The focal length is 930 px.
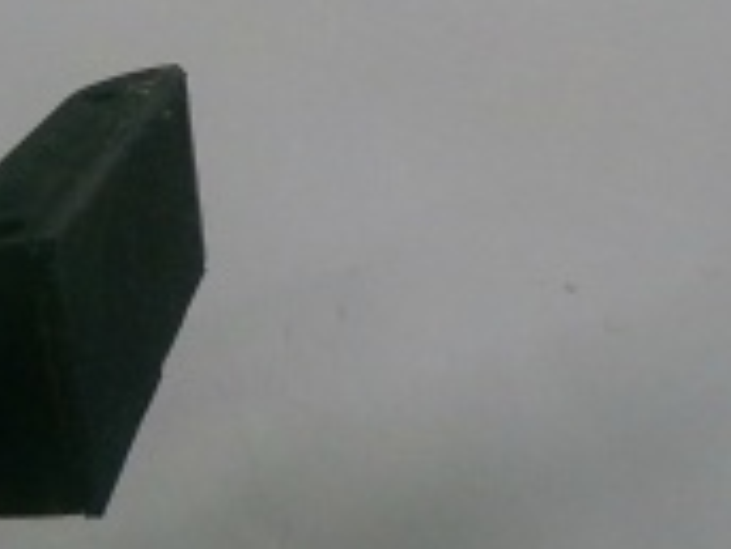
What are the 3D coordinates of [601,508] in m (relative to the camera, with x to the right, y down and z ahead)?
(0.037, 0.036, 0.142)

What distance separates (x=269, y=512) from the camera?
14.2cm

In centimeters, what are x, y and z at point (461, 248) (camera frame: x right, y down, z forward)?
(1.9, -0.5, 17.5)

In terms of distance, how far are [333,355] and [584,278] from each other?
0.05 meters

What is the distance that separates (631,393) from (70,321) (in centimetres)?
10.4

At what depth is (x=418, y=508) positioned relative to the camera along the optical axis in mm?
143

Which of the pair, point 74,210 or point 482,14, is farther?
point 482,14

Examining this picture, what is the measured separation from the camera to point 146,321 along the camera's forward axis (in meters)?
0.10

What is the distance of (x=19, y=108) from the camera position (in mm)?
199

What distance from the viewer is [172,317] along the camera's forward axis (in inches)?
4.10

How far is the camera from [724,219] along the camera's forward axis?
18.0 centimetres

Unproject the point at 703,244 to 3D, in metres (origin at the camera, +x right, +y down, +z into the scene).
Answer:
(0.066, -0.006, 0.176)

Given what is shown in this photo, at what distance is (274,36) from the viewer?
21.7 centimetres

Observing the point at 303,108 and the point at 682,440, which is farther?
the point at 303,108

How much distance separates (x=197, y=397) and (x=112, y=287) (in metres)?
0.07

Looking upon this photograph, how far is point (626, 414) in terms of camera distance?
0.500 ft

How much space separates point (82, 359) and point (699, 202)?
14.0 cm

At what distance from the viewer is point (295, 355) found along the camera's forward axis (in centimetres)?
16.0

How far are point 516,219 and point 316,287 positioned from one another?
0.04m

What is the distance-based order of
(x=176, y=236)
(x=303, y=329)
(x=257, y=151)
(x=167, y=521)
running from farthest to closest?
(x=257, y=151), (x=303, y=329), (x=167, y=521), (x=176, y=236)

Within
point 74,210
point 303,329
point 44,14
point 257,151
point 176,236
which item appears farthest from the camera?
point 44,14
